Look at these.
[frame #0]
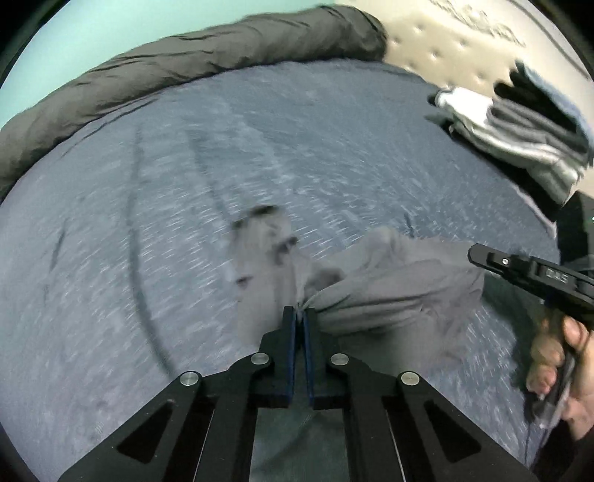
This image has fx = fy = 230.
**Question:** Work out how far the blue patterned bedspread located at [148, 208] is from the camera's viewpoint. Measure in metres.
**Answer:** I'd estimate 0.225 meters.

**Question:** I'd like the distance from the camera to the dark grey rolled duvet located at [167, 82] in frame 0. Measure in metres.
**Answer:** I'd say 0.465 meters.

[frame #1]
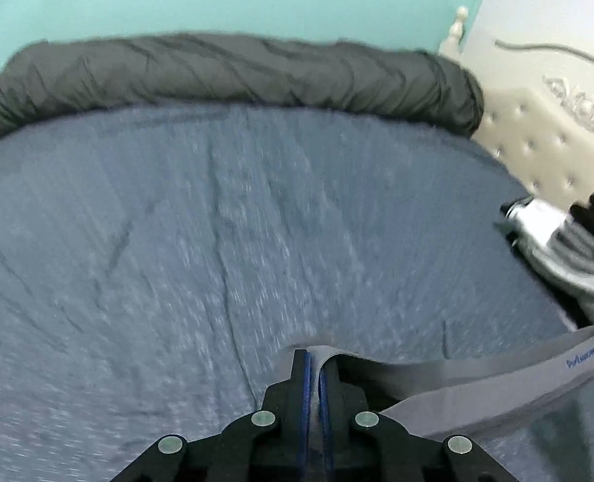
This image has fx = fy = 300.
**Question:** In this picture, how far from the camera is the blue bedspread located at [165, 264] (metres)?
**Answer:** Approximately 0.358 meters.

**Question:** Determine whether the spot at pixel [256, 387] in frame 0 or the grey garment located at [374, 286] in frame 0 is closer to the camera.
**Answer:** the spot at pixel [256, 387] in frame 0

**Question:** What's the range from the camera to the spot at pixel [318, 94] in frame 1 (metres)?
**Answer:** Maybe 0.826 meters.

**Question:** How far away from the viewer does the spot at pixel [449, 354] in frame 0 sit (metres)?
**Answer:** Somewhere near 0.154 meters.

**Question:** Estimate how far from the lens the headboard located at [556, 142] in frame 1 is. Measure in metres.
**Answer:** Close to 0.652 meters.

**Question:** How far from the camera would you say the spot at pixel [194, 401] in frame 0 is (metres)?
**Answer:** The spot at pixel [194, 401] in frame 0 sits about 0.055 meters away.

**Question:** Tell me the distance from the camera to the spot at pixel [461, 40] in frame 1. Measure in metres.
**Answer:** It's 0.985 meters away.

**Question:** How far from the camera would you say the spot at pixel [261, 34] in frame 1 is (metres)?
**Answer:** That's 0.900 meters.

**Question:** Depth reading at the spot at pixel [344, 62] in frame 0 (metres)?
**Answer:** About 0.633 meters from the camera.

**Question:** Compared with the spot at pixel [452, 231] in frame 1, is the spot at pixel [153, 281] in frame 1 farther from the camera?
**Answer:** no

